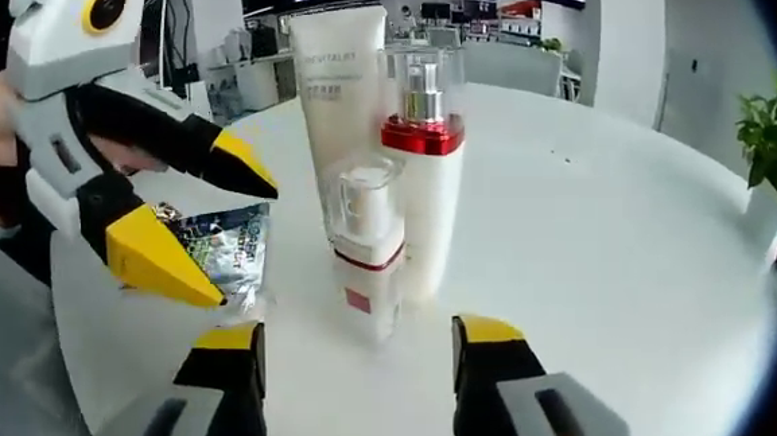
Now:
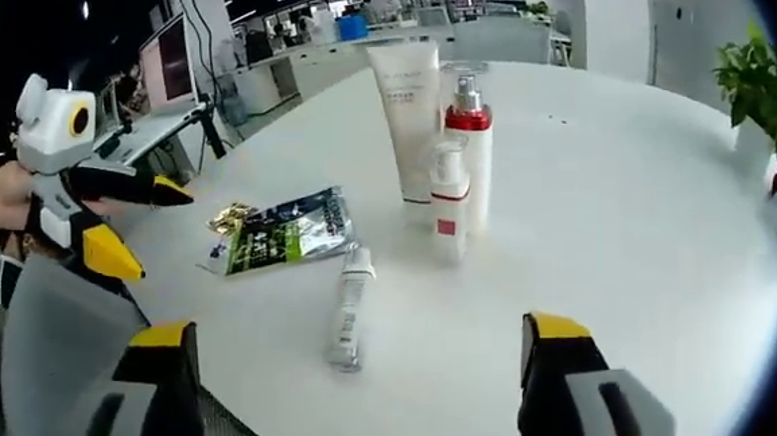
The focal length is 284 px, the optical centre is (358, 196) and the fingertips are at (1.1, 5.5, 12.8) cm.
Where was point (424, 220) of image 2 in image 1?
[341, 277]
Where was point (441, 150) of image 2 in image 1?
[350, 183]
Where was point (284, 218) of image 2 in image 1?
[199, 232]
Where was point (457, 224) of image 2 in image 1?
[373, 299]
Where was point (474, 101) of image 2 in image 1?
[433, 105]
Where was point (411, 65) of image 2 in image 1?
[342, 42]
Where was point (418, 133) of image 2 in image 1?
[342, 149]
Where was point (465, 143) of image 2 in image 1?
[397, 171]
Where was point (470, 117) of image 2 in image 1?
[424, 132]
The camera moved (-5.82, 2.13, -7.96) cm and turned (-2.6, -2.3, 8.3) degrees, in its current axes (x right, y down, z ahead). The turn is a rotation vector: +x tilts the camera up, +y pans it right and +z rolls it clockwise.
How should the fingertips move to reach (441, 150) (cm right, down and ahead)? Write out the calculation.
Same point in image 1: (350, 183)
Lens distortion: small
Without the rotation = (350, 183) rotated by (2.6, 2.3, -8.3) degrees = (359, 171)
Shift in x = 359 - 441 = -82 px
Pixels from centre = 359 - 358 = 1 px
Depth = (focal length * move right - pixels from centre * move ahead) / shift = (284 * (-5.82) - 1 * (-7.96)) / (-82) = (-1652.88 - (-7.96)) / (-82) = -1644.92 / (-82) = 20.1 cm
Right of the camera ≈ 6.0 cm
Down from the camera ≈ -3.4 cm
Offset = (right, down, depth) - fingertips = (6.0, -3.4, 20.1) - (1.1, 5.5, 12.8) = (4.9, -8.9, 7.3) cm
Between the fingers? no
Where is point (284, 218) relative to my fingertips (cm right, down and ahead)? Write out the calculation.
Same point in image 1: (199, 232)
Lens distortion: too large to triangulate
Estimated depth ≈ 36.0 cm
Right of the camera ≈ -9.6 cm
Down from the camera ≈ 2.9 cm
Offset = (right, down, depth) - fingertips = (-9.6, 2.9, 36.0) - (1.1, 5.5, 12.8) = (-10.7, -2.6, 23.2) cm
Between the fingers? no
